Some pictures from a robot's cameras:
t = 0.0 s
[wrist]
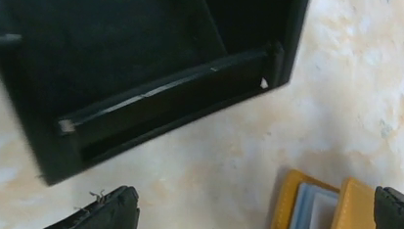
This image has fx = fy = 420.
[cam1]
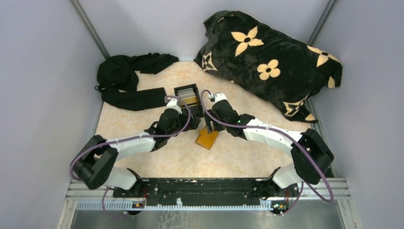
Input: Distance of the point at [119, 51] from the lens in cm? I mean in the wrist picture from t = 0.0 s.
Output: Approximately 21.1 centimetres.
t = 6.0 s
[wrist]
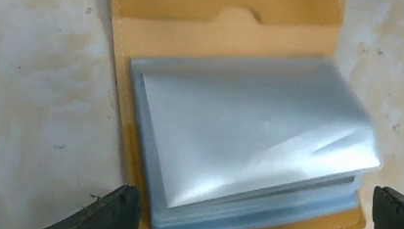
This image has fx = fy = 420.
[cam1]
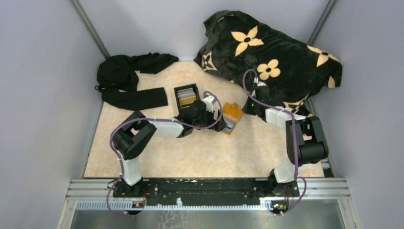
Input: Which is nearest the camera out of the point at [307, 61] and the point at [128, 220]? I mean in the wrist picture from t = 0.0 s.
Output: The point at [128, 220], I think.
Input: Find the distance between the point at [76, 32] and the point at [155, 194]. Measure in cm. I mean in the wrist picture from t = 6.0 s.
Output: roughly 7.0 centimetres
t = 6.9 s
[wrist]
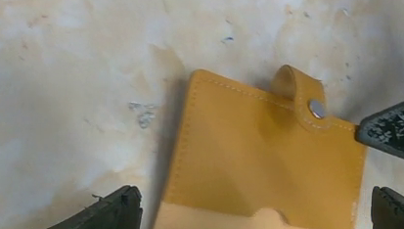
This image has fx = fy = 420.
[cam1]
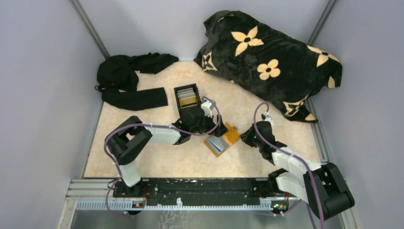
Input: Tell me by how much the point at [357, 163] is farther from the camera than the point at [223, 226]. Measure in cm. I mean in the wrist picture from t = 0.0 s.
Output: The point at [357, 163] is 3.9 centimetres farther back.
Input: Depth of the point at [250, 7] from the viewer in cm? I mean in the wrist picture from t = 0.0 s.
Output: Approximately 20.8 centimetres.
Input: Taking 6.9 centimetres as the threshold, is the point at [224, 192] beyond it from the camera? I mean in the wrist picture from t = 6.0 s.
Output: yes
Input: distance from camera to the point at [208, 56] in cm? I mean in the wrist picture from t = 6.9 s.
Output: The camera is 20.4 centimetres from the point at [208, 56].
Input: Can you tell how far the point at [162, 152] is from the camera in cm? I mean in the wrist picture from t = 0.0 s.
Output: Looks like 21.0 centimetres.
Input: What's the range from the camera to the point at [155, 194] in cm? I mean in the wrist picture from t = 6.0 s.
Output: About 15.2 centimetres from the camera.
